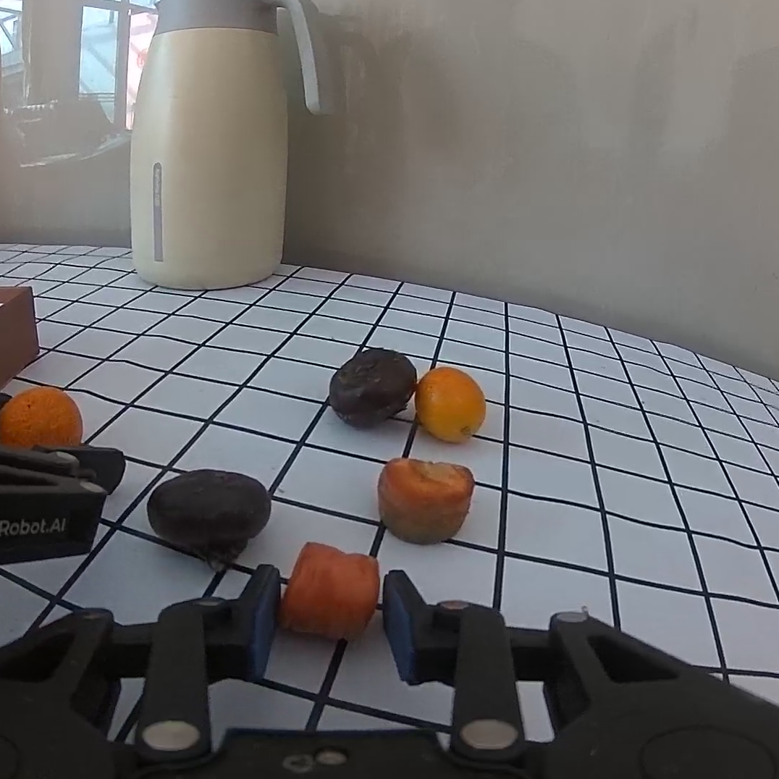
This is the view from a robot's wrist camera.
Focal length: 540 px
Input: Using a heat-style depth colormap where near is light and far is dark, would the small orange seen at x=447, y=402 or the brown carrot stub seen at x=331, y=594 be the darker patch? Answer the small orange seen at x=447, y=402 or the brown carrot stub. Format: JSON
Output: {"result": "the small orange"}
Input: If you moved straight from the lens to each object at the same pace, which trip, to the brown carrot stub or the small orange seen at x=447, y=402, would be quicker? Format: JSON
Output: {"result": "the brown carrot stub"}
